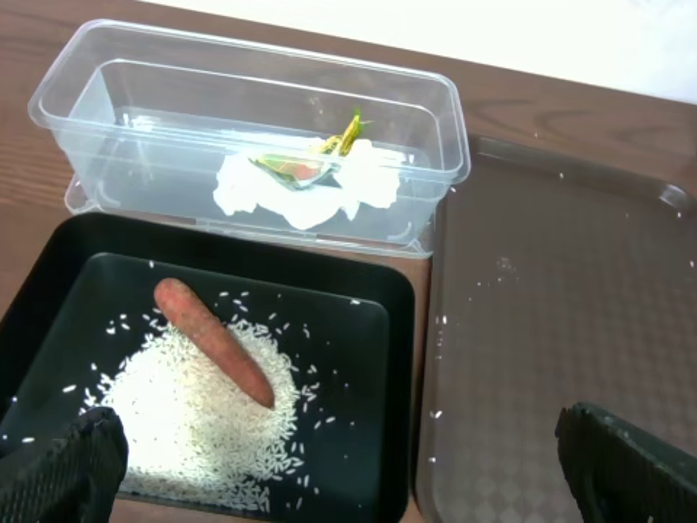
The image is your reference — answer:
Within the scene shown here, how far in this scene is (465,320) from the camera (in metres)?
0.400

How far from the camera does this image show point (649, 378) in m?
0.399

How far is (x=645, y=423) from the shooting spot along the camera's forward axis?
0.375m

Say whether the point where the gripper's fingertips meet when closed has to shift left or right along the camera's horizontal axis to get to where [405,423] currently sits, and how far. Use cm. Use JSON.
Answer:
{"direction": "right", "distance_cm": 4.1}

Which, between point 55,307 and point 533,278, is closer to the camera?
point 55,307

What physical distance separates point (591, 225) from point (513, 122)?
6.54 inches

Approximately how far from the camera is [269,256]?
371 millimetres

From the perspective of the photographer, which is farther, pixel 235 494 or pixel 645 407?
pixel 645 407

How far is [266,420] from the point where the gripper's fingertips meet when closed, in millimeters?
245

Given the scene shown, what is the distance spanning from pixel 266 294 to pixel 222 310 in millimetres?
37

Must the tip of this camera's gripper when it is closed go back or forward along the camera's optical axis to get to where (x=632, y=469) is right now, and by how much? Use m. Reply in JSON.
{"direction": "back", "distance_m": 0.022}

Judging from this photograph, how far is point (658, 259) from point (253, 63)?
439 mm

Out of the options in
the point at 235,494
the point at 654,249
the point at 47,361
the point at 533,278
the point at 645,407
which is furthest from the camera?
the point at 654,249

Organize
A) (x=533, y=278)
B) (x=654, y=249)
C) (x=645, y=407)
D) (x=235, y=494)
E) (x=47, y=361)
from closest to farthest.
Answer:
(x=235, y=494), (x=47, y=361), (x=645, y=407), (x=533, y=278), (x=654, y=249)

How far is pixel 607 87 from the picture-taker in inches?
25.97

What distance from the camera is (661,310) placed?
444 mm

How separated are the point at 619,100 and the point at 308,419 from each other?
0.602 meters

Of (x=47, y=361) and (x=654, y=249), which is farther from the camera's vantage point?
(x=654, y=249)

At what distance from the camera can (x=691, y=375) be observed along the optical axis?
40.8 centimetres

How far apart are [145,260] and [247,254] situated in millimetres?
86

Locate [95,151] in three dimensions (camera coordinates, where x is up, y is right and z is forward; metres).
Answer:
(0.080, -0.185, 0.338)

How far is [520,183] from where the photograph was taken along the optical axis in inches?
20.09

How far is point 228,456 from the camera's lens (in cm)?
30.8

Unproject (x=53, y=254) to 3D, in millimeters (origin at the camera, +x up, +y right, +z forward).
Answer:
(5, -211, 330)

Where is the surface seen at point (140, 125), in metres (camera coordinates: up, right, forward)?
(0.131, -0.201, 0.450)

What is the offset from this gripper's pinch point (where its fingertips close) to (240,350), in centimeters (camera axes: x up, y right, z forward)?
(-2.8, -7.2, 23.0)

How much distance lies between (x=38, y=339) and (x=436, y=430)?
0.290 meters
